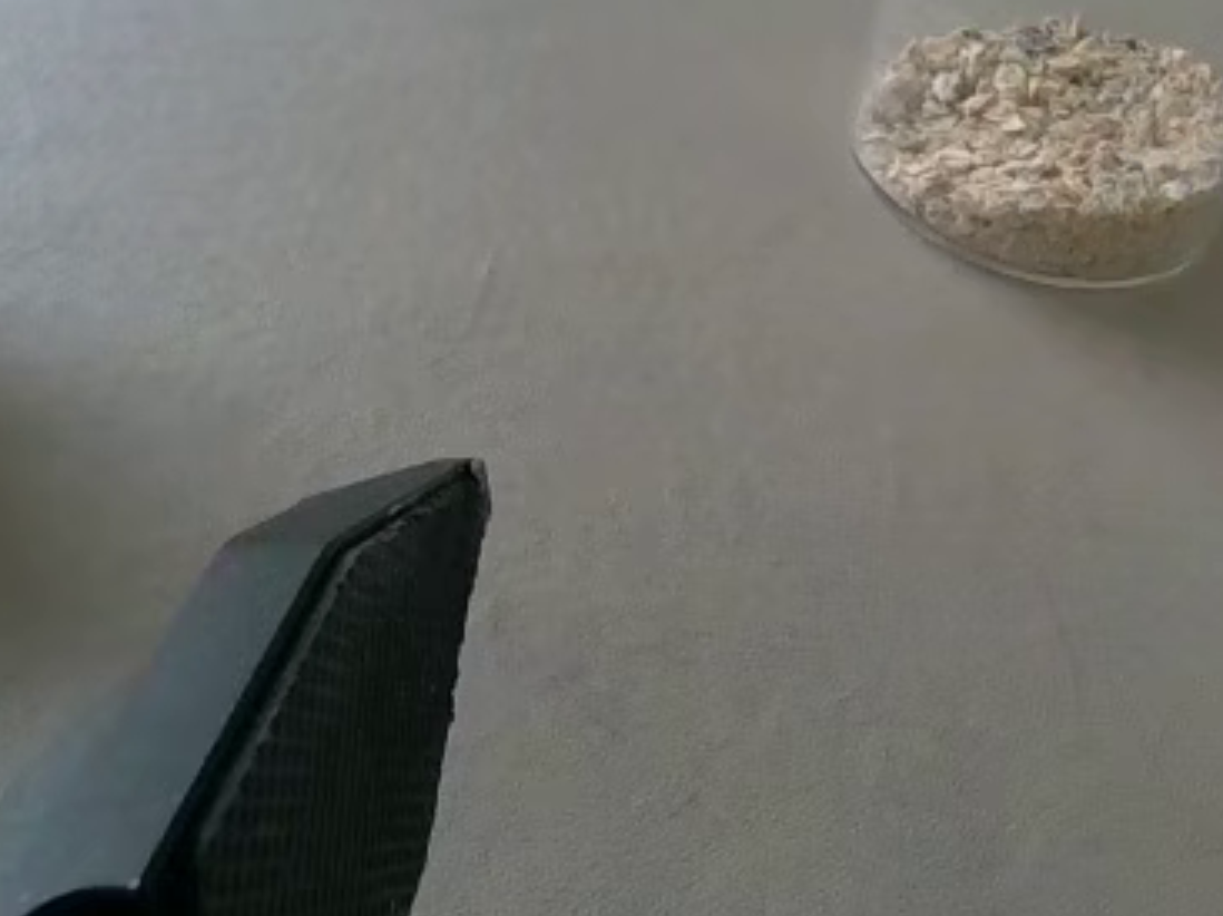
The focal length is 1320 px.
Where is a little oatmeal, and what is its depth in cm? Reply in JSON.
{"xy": [1050, 145], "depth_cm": 21.6}
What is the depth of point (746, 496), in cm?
16.2
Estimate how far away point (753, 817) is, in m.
0.13
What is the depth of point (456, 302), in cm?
17.4
